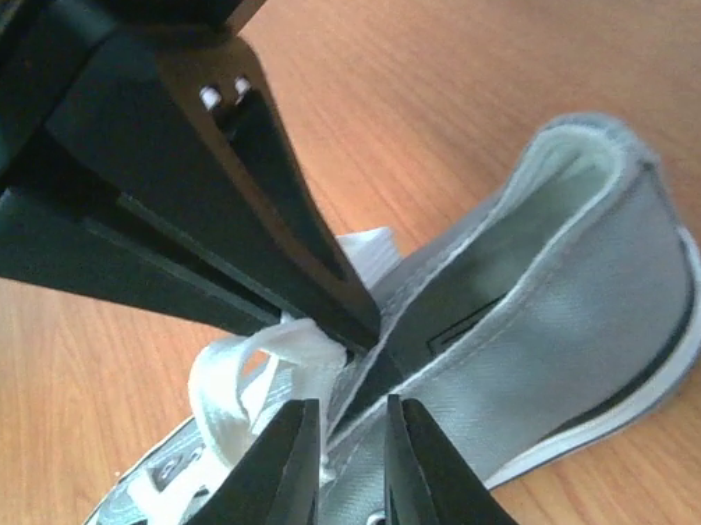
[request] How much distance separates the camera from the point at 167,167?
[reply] 88 millimetres
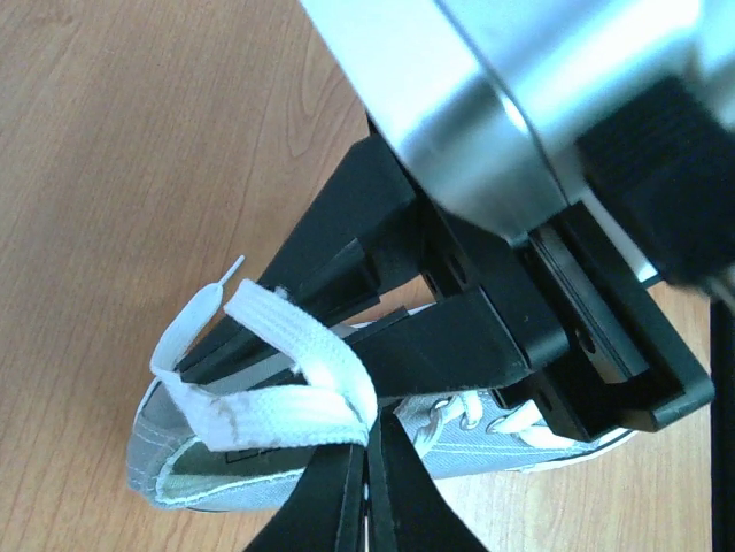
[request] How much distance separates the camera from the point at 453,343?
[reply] 92 millimetres
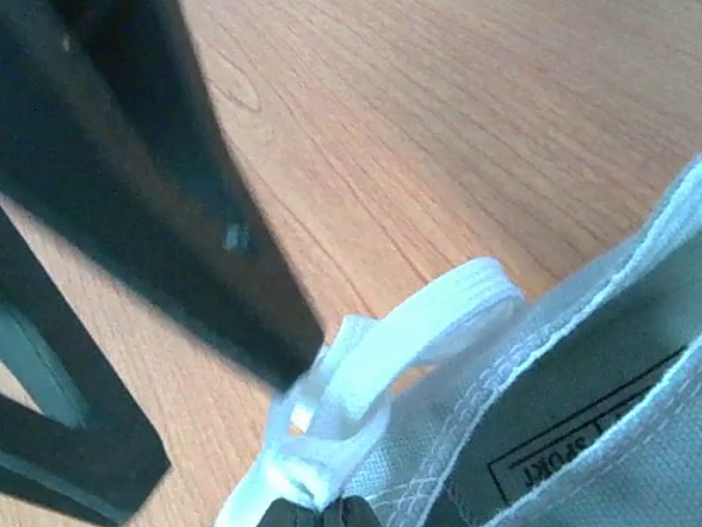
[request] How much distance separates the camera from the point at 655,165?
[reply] 185 millimetres
